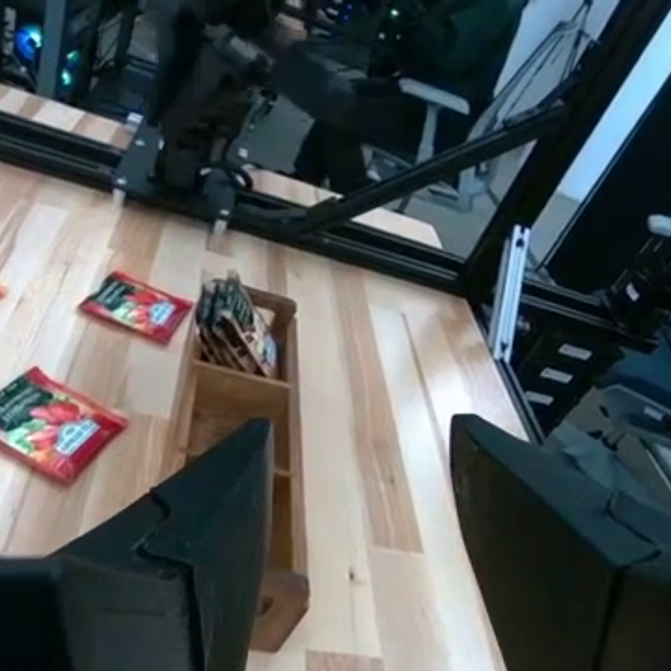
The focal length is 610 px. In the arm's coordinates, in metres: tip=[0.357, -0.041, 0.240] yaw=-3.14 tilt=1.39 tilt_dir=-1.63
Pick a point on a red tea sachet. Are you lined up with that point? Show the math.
Red tea sachet: pixel (40, 420)
Going straight down, the gripper lands: below the picture
Gap right in the picture ≈ -0.113 m
Gap up in the picture ≈ 0.211 m
Picture right, in the arm's axes = (cos(yaw), sin(yaw)) = (cos(-3.14), sin(-3.14)) = (-1.000, -0.002)
Picture up, in the arm's axes = (-sin(yaw), cos(yaw)) = (0.002, -1.000)
Move = gap right · picture right + gap up · picture up = -0.113 · (-1.000, -0.002) + 0.211 · (0.002, -1.000) = (0.113, -0.211) m
New position = tip + move = (0.357, -0.041) + (0.113, -0.211) = (0.470, -0.252) m
Length of the move = √(0.113² + (-0.211)²) = 0.239 m
Lined up (within 0.02 m)? 0.239 ≥ 0.02, so no
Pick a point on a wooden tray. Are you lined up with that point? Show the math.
Wooden tray: pixel (226, 397)
Going straight down, the gripper lands: below the picture
Gap right in the picture ≈ -0.006 m
Gap up in the picture ≈ 0.247 m
Picture right, in the arm's axes = (cos(yaw), sin(yaw)) = (cos(-3.14), sin(-3.14)) = (-1.000, -0.002)
Picture up, in the arm's axes = (-sin(yaw), cos(yaw)) = (0.002, -1.000)
Move = gap right · picture right + gap up · picture up = -0.006 · (-1.000, -0.002) + 0.247 · (0.002, -1.000) = (0.006, -0.247) m
New position = tip + move = (0.357, -0.041) + (0.006, -0.247) = (0.363, -0.288) m
Length of the move = √(0.006² + (-0.247)²) = 0.247 m
Lined up (within 0.02 m)? 0.247 ≥ 0.02, so no
